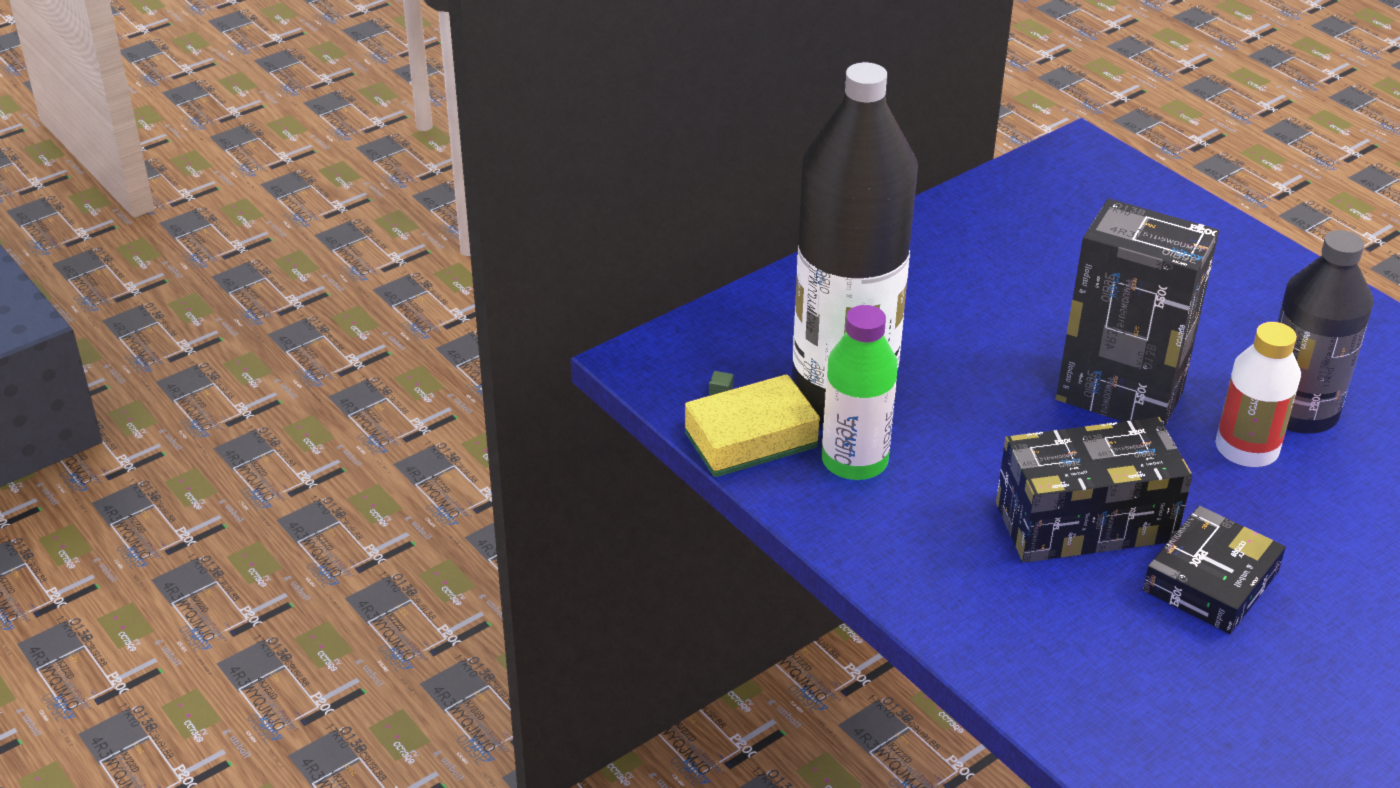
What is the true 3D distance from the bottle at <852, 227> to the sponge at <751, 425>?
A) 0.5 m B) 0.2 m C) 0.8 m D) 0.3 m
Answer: B) 0.2 m
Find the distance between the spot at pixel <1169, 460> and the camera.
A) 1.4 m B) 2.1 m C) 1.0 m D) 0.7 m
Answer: A) 1.4 m
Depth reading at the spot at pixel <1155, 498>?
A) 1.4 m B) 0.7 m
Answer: A) 1.4 m
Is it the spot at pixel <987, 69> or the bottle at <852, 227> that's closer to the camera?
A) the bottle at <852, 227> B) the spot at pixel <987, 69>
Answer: A) the bottle at <852, 227>
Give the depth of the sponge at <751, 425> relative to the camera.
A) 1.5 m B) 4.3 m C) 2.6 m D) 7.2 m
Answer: A) 1.5 m
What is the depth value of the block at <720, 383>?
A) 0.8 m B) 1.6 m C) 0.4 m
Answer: B) 1.6 m
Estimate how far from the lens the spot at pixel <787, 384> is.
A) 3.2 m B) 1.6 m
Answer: B) 1.6 m
